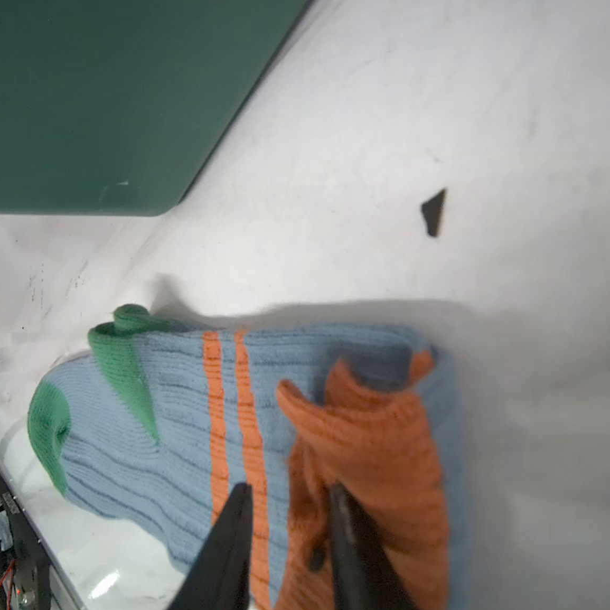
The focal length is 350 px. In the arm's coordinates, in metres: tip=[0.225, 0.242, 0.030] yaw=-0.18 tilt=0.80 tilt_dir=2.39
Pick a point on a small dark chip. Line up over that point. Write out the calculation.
Small dark chip: pixel (433, 207)
Going straight down, the gripper lands at: (296, 493)
Error right in the picture ≈ 0.032 m
Error up in the picture ≈ 0.071 m
Picture right, in the arm's axes = (cos(yaw), sin(yaw)) = (cos(-0.18), sin(-0.18)) = (0.984, -0.179)
Picture up, in the arm's axes = (-sin(yaw), cos(yaw)) = (0.179, 0.984)
Move = error right × picture right + error up × picture up = 0.032 × (0.984, -0.179) + 0.071 × (0.179, 0.984) = (0.044, 0.064) m
New position = tip + move = (0.225, 0.242) + (0.044, 0.064) = (0.269, 0.306) m
Distance to move = √(0.044² + 0.064²) = 0.078 m
Lined up to begin with (within 0.02 m)? 0.078 ≥ 0.02, so no
